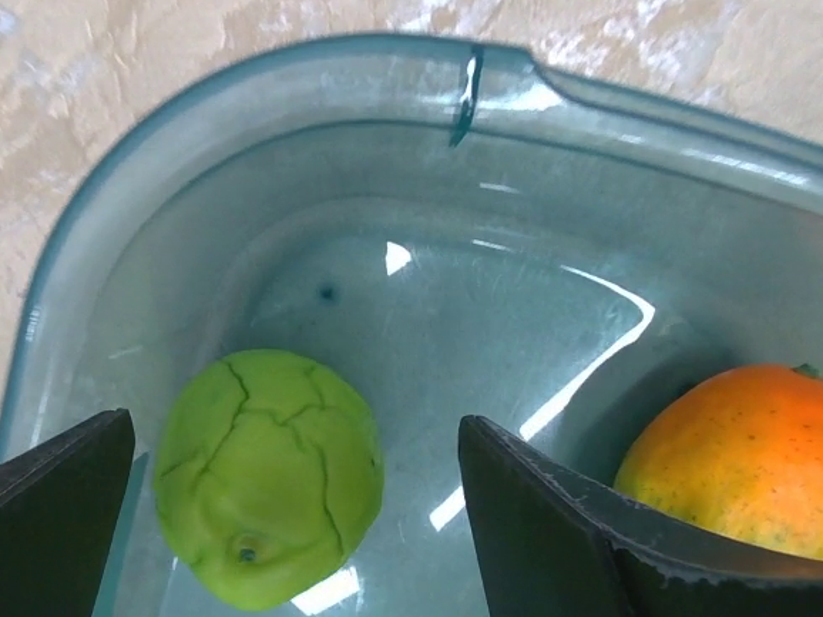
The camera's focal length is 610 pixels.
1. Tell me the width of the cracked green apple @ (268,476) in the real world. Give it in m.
Probably around 0.065 meters.
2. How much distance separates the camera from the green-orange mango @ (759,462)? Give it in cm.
The green-orange mango @ (759,462) sits about 16.2 centimeters away.
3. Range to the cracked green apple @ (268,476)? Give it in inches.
5.9 inches, roughly.
